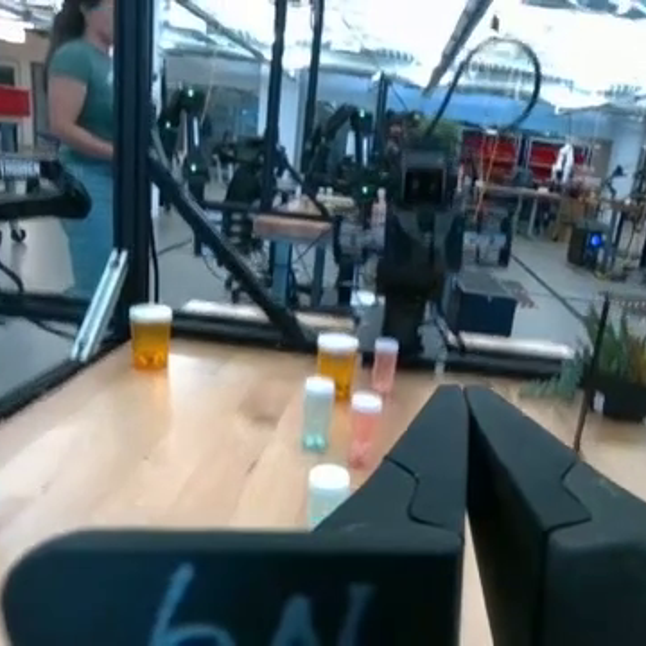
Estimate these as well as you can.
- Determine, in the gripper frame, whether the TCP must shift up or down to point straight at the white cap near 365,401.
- Shift down.
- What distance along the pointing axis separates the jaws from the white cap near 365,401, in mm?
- Approximately 356 millimeters.
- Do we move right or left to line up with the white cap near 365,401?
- Left, no doubt.
